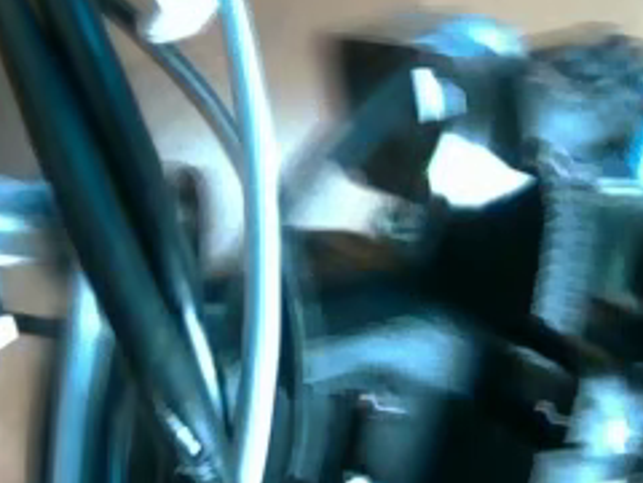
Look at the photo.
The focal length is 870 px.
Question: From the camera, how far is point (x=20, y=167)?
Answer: Looking through the camera, point (x=20, y=167) is about 14.5 in away.

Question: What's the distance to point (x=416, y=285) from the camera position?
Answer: Point (x=416, y=285) has a depth from the camera of 8.0 in.

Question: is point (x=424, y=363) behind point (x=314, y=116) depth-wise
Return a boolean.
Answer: False

